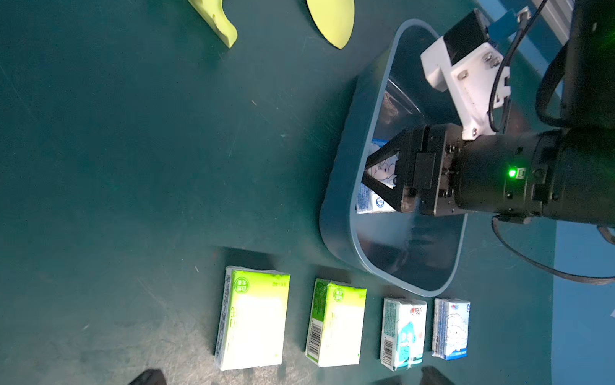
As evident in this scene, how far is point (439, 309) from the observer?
351 mm

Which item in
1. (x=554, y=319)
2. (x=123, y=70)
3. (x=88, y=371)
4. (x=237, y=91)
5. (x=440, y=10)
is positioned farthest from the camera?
(x=554, y=319)

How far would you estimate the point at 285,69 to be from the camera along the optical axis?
258 millimetres

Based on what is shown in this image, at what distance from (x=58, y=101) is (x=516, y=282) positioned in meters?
0.68

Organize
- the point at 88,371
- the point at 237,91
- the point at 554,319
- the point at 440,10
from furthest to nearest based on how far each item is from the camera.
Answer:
the point at 554,319 → the point at 440,10 → the point at 237,91 → the point at 88,371

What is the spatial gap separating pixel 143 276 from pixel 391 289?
26.9 centimetres

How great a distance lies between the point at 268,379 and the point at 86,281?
16.5cm

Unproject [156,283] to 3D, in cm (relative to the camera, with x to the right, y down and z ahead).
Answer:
(-11.3, 6.3, 18.0)

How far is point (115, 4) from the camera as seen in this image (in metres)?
0.19

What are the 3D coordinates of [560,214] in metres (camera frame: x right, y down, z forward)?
(0.146, 0.013, 0.157)

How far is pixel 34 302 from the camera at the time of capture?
0.14m

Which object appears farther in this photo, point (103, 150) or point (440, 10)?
point (440, 10)

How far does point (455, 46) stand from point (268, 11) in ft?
0.53

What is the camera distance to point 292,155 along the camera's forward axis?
25.4 cm

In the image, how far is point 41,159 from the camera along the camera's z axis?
0.15 meters

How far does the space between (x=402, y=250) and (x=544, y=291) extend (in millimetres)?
478

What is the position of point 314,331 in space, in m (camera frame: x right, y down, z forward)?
(0.006, 0.126, 0.237)

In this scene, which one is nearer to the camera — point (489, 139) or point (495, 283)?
point (489, 139)

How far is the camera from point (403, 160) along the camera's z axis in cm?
21.8

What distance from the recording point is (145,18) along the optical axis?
0.644 feet

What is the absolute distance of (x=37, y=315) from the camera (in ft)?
0.47

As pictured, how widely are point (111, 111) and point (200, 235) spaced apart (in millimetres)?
101

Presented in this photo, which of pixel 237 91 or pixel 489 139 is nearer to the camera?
pixel 489 139
